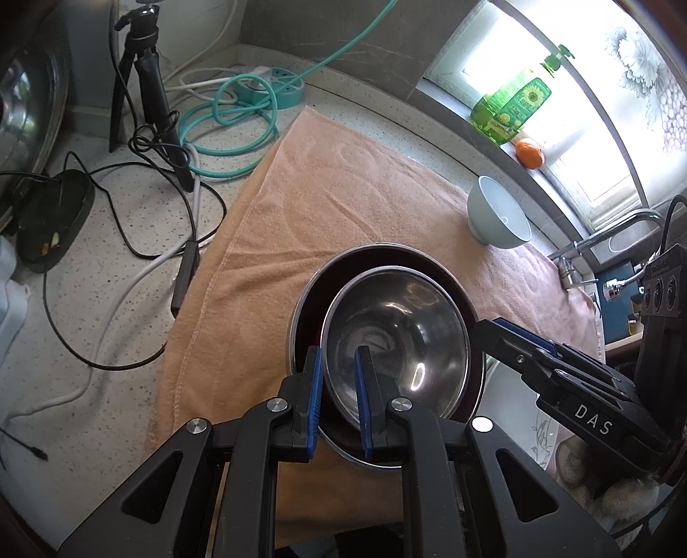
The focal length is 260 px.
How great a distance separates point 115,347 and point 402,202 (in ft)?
1.105

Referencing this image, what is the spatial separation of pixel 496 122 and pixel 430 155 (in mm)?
159

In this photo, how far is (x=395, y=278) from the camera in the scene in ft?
0.554

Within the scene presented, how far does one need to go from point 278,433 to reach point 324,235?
0.629 ft

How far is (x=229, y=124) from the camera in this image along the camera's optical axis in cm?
29.3

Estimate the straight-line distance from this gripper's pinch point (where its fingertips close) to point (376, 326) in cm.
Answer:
5.3

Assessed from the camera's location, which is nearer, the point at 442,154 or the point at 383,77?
the point at 383,77

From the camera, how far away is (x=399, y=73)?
1.145 ft

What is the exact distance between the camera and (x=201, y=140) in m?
0.270

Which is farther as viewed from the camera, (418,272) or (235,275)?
(235,275)

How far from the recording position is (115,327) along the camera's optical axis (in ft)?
0.563

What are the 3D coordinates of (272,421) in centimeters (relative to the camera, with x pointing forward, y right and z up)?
(7.1, -2.0, -4.1)

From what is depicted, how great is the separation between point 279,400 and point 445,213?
319 mm

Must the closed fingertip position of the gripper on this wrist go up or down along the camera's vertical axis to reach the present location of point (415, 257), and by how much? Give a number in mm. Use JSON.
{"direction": "up", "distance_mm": 54}

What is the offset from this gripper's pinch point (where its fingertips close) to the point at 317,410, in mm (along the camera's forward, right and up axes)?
(-49, -7, -8)

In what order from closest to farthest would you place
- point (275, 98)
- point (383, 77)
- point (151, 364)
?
point (151, 364) → point (275, 98) → point (383, 77)

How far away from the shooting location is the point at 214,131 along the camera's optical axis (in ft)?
0.923

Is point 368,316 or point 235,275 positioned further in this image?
point 235,275

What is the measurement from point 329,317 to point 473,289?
8.79 inches

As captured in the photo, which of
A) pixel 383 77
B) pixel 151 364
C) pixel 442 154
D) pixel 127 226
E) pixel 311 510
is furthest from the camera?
pixel 442 154

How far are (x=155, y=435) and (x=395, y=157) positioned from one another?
40.3cm

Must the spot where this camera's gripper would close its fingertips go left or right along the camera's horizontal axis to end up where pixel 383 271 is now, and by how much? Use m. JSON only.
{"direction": "right", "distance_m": 0.028}

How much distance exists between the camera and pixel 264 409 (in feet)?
0.249

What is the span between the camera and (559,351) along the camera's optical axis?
5.33 inches

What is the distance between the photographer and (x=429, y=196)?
0.323m

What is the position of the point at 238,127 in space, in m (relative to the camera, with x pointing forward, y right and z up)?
(0.297, -0.138, 0.217)

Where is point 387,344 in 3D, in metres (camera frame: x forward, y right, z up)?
(0.176, 0.033, -0.041)
